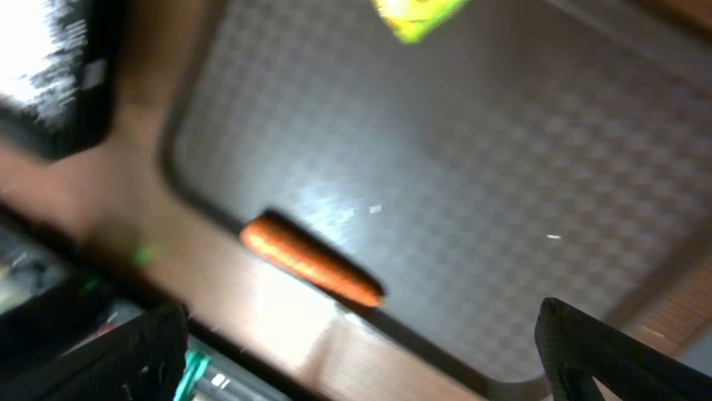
**Can you estimate how wide the carrot actually is, in inches?**
1.3 inches

**Work out how long the carrot is. (in inches)**
5.3 inches

